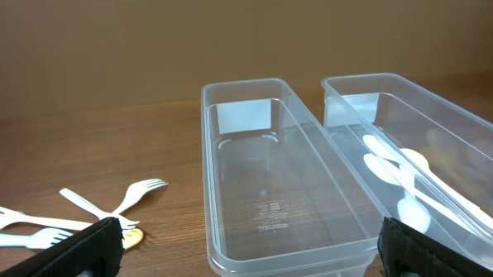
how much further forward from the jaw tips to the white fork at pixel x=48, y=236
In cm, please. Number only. 14.0
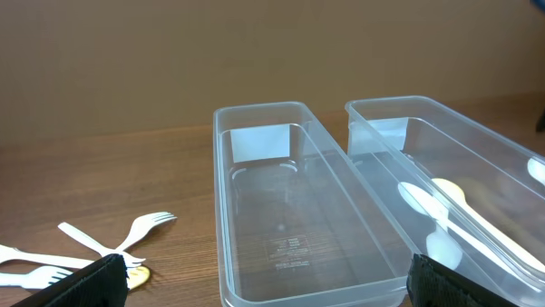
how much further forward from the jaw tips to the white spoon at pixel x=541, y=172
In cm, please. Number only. 18.3
